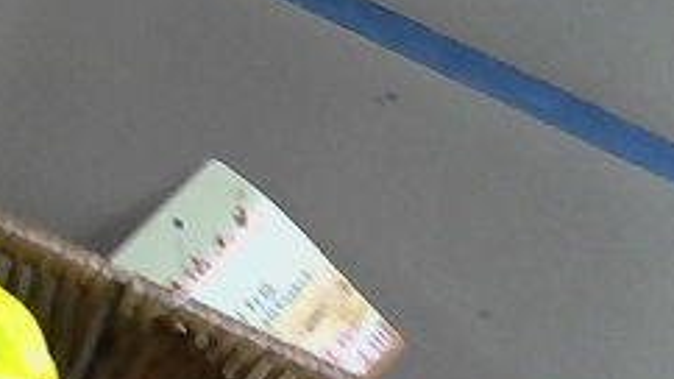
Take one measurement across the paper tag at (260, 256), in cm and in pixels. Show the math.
True span ~ 6.5 cm
Endpoints: (159, 208), (378, 313)
Span in pixels = sqrt((378 - 159)**2 + (313 - 208)**2) = 243 px
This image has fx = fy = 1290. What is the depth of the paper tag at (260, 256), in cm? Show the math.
Distance = focal length * true span / span in pixels = 1290 * 6.5 / 243 = 34.5 cm
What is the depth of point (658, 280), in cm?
34.8
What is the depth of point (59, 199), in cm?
34.8
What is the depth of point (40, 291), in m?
0.308
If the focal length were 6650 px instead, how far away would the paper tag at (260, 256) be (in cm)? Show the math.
Distance = focal length * true span / span in pixels = 6650 * 6.5 / 243 = 177.9 cm
